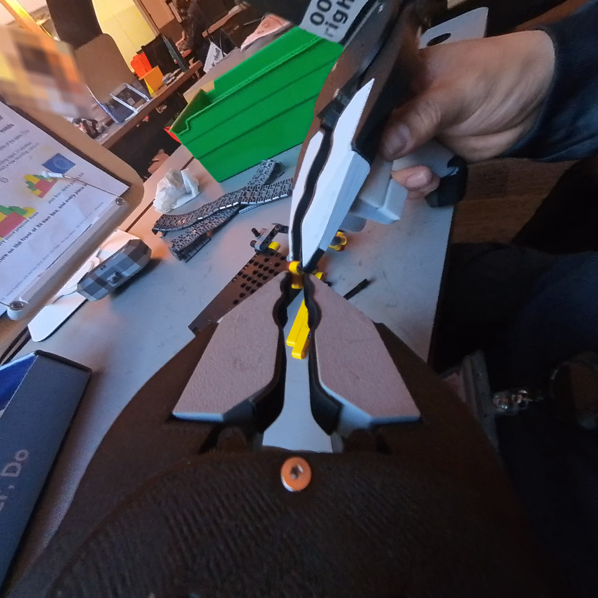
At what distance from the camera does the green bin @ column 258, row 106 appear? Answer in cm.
36.3
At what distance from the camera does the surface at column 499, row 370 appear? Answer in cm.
14.4
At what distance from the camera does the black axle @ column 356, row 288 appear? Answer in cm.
20.1
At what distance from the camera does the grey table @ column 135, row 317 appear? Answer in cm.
32.3
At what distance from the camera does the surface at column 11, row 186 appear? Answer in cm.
33.1
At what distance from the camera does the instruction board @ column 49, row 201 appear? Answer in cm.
34.9
